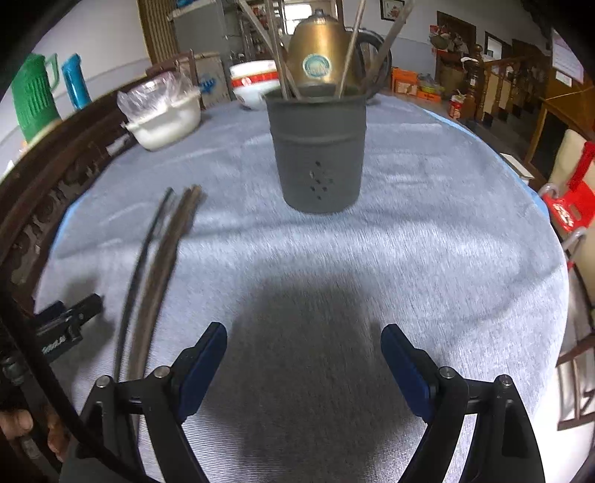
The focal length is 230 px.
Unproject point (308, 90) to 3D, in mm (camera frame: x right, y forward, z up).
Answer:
(6, 159, 150)

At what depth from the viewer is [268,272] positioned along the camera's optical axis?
16.2 centimetres

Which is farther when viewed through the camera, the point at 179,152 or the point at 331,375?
the point at 179,152

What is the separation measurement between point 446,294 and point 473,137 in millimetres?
326

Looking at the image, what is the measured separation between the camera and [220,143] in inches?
12.65

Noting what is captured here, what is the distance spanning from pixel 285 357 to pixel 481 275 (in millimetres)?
161

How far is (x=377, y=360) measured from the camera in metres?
0.119

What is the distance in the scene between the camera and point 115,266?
0.182 m

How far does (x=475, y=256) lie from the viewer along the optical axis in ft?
0.500

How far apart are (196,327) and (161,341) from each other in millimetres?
32

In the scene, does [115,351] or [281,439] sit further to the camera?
[115,351]

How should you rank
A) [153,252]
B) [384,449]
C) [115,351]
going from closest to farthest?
[384,449] → [115,351] → [153,252]

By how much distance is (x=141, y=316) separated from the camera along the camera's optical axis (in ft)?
0.477

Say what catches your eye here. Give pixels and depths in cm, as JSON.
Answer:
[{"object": "chopsticks", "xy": [156, 268], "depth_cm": 17.1}, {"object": "dark grey metal holder", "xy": [318, 149], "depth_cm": 14.3}]

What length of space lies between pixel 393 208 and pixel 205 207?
0.605 feet

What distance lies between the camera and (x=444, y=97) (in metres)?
2.701

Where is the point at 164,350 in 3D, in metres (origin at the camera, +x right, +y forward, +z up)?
(-0.095, 0.131, -0.062)

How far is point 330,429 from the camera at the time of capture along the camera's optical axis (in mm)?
99
